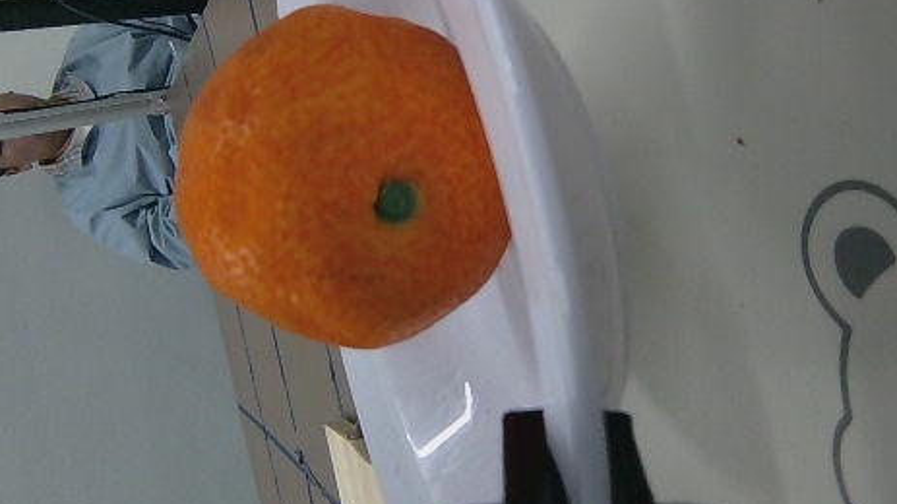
Input: How far should the fingers shift up or down, in the wrist frame, to be in line with the orange?
Output: up by 46 mm
Input: am i left of the orange
Output: no
Input: How far ahead of your fingertips is the orange, counting only the way the gripper faces?
Output: 12 mm
